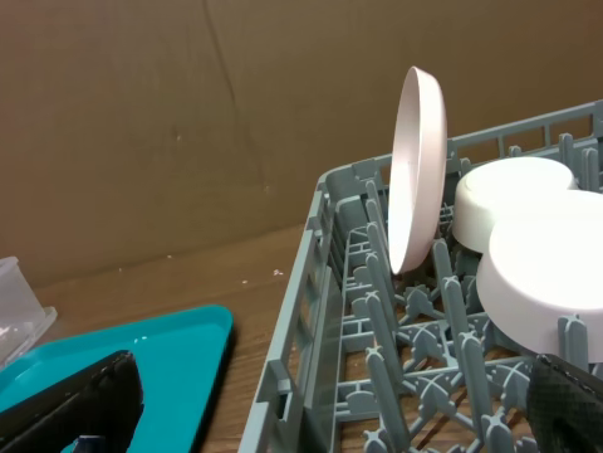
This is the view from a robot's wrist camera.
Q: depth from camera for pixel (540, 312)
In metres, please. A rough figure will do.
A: approximately 0.23m
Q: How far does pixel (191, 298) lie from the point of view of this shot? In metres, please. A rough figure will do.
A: approximately 0.56m
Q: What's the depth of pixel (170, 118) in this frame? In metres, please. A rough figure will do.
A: approximately 0.61m
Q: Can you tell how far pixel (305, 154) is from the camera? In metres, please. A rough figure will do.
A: approximately 0.61m
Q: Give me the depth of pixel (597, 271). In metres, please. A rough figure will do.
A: approximately 0.22m
